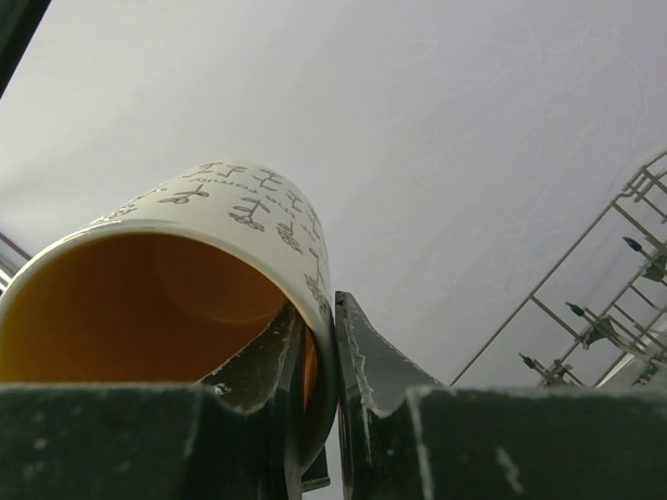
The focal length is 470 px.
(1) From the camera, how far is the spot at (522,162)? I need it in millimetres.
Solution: 629 mm from the camera.
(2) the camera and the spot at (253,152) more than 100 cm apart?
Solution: no
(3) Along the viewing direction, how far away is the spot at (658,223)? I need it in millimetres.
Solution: 598 mm, roughly.
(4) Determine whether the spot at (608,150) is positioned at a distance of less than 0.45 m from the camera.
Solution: no
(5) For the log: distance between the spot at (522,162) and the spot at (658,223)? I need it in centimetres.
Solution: Roughly 18.5 cm.
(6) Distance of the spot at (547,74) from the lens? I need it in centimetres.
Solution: Around 60.4 cm.
